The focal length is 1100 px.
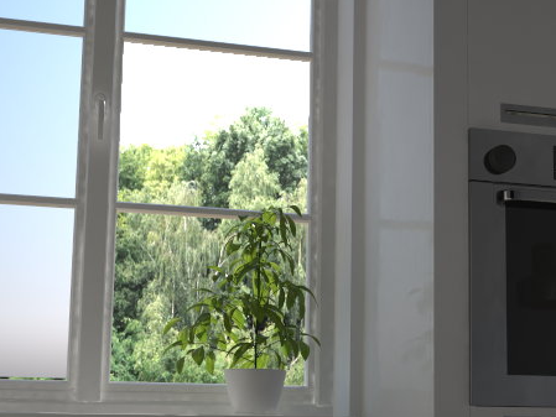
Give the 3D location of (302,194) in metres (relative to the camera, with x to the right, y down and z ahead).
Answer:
(0.29, -0.15, 12.57)

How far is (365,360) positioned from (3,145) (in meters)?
1.08

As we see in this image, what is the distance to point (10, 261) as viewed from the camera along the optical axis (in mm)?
2835

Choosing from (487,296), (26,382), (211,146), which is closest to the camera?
(487,296)

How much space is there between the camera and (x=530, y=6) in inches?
99.0

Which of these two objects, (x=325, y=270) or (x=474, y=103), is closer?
(x=474, y=103)

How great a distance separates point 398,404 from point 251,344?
40cm

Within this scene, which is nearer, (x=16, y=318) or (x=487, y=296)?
(x=487, y=296)

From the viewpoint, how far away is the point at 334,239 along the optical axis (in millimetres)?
3007

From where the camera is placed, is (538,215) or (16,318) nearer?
(538,215)

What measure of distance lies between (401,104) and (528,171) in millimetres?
371

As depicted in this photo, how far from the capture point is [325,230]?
3.00 m

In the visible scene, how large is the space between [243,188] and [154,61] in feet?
5.56

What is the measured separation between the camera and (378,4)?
287 cm

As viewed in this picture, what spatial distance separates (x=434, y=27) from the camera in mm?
2449

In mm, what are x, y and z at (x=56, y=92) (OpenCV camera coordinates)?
(-578, -303, 2944)

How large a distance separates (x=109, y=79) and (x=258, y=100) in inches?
383

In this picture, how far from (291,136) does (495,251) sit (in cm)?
1033

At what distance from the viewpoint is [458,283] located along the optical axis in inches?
92.5

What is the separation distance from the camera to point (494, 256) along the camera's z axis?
7.81 ft

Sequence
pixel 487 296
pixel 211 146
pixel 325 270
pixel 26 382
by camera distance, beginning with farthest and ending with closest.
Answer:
pixel 211 146
pixel 325 270
pixel 26 382
pixel 487 296

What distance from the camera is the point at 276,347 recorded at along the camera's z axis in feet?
39.9

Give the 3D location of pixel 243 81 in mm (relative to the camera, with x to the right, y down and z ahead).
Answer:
(-386, -1443, 12615)
